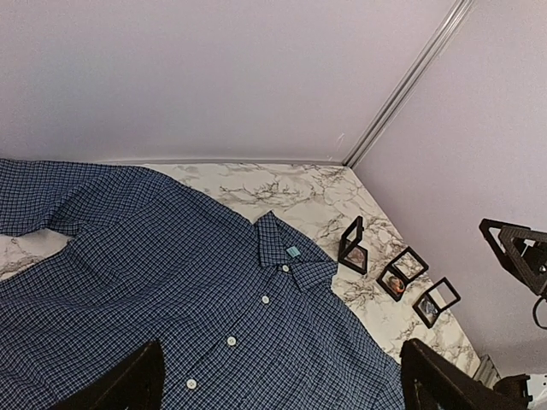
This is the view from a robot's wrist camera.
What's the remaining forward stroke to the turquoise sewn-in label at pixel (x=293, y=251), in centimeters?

About 38.1 cm.

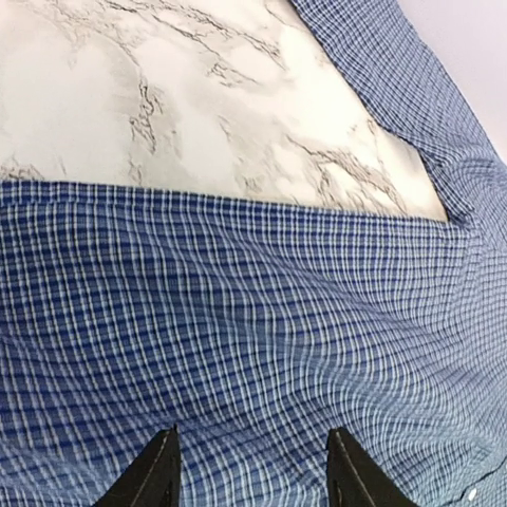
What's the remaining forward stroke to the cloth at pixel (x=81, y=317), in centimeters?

About 5.3 cm.

